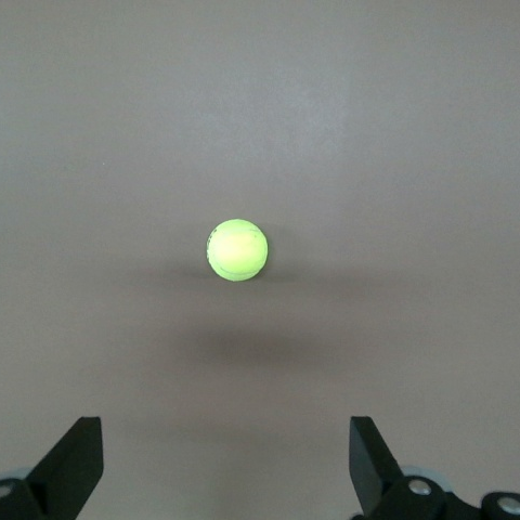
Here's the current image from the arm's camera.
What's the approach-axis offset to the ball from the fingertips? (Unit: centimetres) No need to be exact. 28 centimeters
